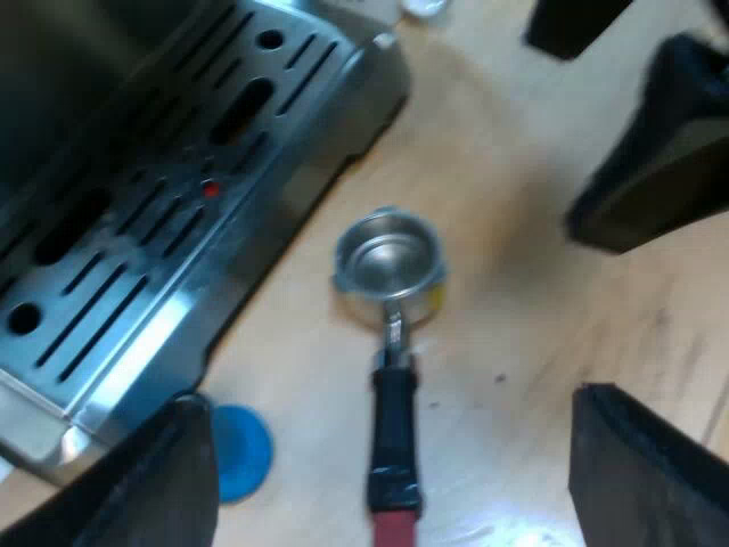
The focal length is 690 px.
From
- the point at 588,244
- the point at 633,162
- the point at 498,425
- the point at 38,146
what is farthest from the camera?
the point at 38,146

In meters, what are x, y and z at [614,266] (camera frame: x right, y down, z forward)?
(0.137, -0.014, 0.395)

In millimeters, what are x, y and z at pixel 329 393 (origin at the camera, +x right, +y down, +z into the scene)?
(-24, 56, 373)

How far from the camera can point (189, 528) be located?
4.18 inches

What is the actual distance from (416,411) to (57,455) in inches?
6.81

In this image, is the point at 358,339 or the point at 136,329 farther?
the point at 358,339

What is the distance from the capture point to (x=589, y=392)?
0.111 metres

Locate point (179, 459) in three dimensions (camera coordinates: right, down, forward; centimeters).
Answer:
(-2.8, 2.5, 10.1)

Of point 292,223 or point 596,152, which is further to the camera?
point 596,152

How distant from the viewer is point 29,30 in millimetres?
351

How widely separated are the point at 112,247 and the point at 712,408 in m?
0.318

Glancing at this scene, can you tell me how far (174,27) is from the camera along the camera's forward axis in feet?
1.435

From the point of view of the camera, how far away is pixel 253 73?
415 mm

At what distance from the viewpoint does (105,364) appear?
1.088 ft

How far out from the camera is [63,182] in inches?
15.28

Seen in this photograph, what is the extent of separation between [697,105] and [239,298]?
26.5 cm

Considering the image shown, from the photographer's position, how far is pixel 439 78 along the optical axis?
47.9cm

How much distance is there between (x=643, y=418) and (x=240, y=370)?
306 mm

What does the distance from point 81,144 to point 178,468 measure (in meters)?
0.348

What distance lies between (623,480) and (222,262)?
0.940ft

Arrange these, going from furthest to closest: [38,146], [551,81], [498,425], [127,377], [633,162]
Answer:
[551,81] > [38,146] > [498,425] > [127,377] > [633,162]

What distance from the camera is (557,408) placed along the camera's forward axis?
35.8 centimetres

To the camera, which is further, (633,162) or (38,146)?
(38,146)
